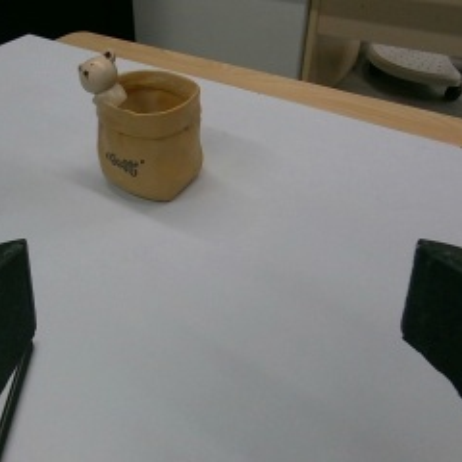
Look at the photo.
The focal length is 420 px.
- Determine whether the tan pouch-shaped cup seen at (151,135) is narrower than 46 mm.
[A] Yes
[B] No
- B
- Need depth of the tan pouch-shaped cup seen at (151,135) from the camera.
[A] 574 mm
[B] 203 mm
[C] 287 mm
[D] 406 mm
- C
